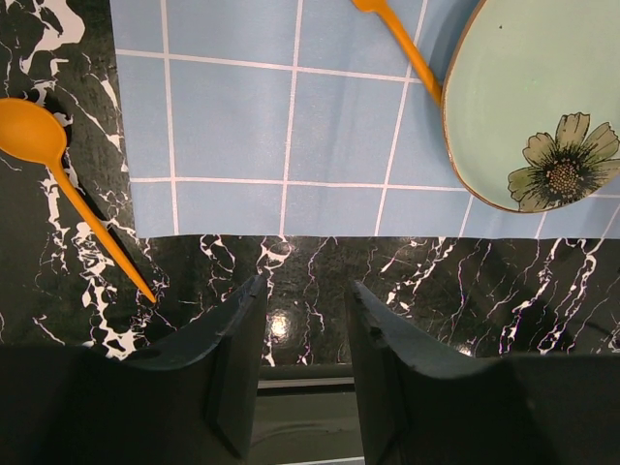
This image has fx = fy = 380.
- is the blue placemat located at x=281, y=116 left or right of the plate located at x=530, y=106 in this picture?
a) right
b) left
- b) left
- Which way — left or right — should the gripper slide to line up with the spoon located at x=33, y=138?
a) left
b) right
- a) left
